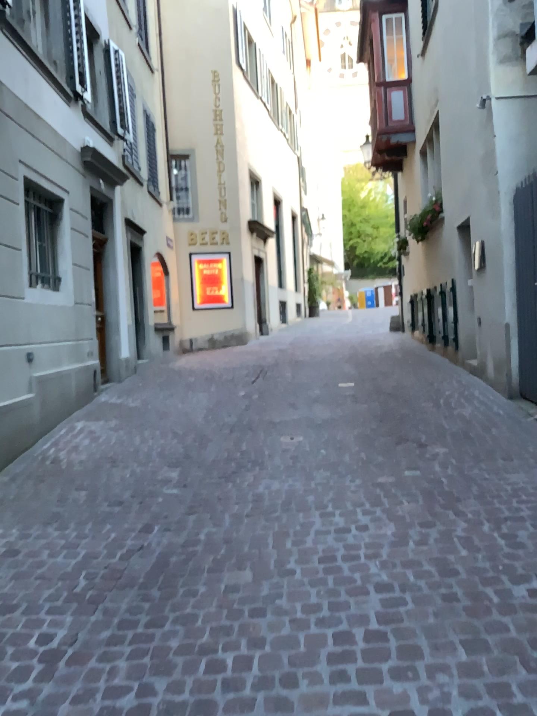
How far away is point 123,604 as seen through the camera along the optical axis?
8.39 feet

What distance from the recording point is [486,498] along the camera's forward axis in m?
3.38

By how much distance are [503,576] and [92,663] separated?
1.65 metres

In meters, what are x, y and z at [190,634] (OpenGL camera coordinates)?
(-0.29, -1.08, -2.28)

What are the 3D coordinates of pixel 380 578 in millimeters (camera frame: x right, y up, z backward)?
(480, -972, -2553)

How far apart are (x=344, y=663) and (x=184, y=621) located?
2.28 feet

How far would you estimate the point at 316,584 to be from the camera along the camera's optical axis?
2.56m

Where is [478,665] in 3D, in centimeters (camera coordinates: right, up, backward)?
(68, -102, -193)

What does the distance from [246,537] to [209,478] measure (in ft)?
3.65

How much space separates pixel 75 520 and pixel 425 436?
2.74 m

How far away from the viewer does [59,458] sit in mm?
4809

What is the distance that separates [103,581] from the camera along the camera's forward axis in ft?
9.07

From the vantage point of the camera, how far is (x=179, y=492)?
397 cm

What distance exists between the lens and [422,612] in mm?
2266

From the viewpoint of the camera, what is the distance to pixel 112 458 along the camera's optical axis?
4789 mm

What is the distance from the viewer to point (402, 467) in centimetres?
408
